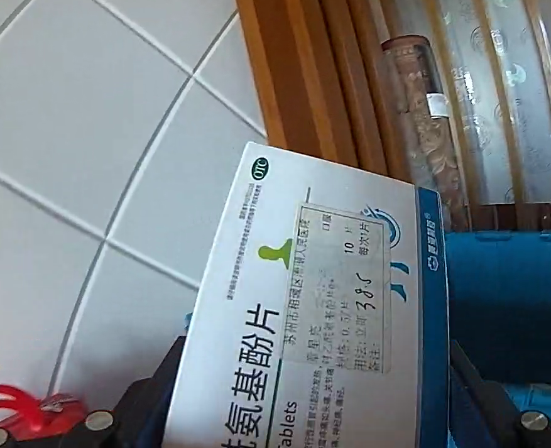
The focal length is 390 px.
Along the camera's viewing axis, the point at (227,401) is 8.0 cm out.
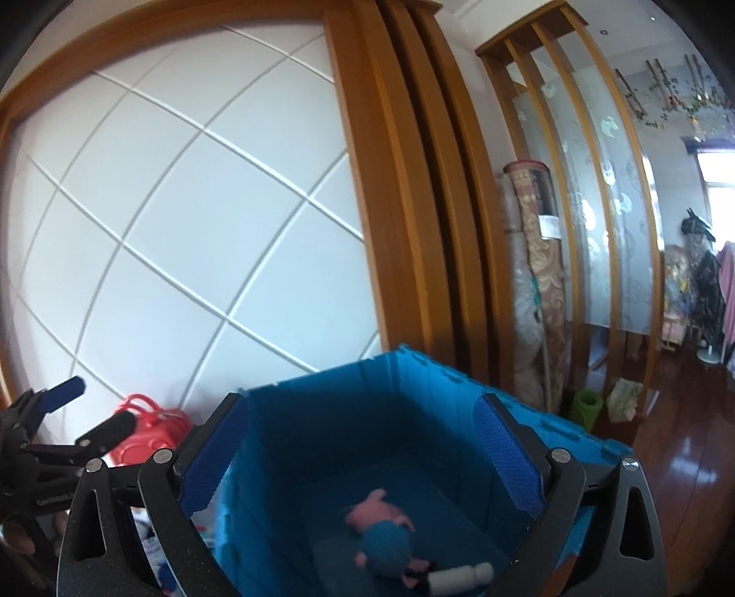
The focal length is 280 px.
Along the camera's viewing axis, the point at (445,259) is 83.3 cm out.
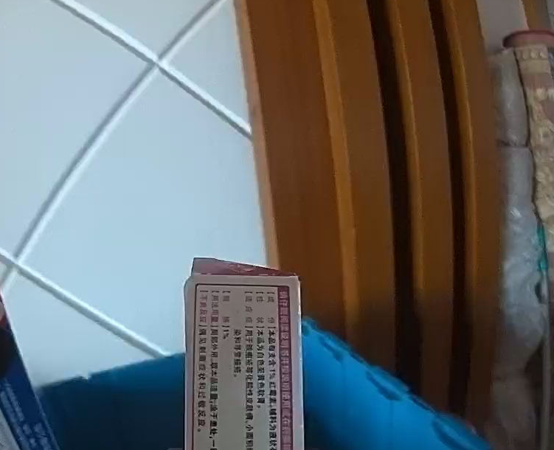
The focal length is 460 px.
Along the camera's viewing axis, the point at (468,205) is 84.9 cm out.
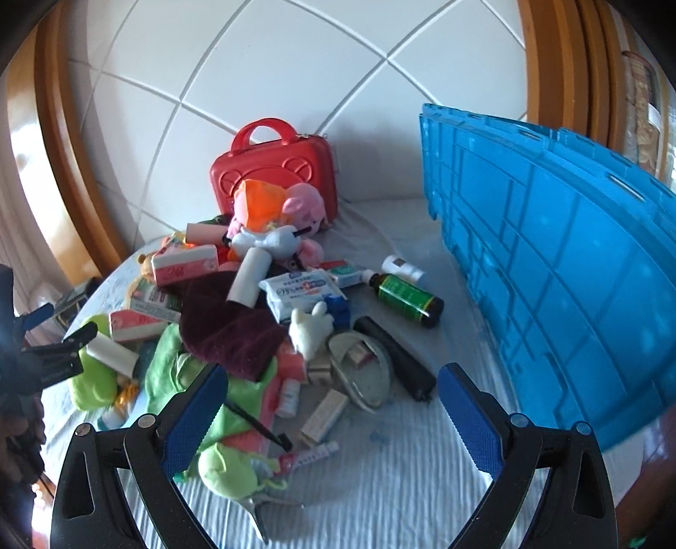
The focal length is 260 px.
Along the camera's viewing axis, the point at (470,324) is 38.4 cm out.
